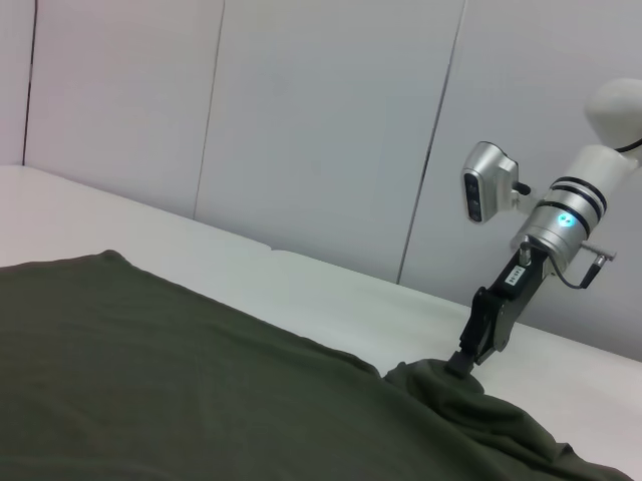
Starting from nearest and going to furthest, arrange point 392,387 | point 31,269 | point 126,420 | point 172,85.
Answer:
point 126,420 < point 392,387 < point 31,269 < point 172,85

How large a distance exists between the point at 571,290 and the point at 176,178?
635 mm

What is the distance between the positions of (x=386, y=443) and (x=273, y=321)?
0.230m

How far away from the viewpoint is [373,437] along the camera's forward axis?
0.461 m

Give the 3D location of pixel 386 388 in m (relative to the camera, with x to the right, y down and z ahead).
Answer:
(0.062, 0.124, 0.521)

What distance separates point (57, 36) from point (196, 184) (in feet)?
1.185

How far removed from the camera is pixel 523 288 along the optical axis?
54.7 centimetres

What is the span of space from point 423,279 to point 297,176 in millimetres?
249

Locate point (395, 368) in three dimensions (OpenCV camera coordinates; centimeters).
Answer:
(7.5, 11.5, 56.1)

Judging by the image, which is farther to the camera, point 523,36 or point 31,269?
point 523,36

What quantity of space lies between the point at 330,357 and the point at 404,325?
17.9 cm

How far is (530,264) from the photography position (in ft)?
1.829

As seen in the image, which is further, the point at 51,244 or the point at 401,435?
the point at 51,244

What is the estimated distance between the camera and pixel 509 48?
81.7 centimetres

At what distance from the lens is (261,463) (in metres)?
0.402

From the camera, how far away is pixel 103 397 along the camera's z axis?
0.440 metres

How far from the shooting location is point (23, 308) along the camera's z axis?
557 millimetres

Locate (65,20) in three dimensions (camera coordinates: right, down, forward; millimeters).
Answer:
(-424, -382, 1054)

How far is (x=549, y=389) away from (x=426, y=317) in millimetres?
187

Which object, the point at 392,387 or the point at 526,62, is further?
the point at 526,62

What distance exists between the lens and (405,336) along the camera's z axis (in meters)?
0.693

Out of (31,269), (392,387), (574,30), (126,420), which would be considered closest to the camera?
(126,420)

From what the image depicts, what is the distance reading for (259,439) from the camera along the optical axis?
1.403 ft
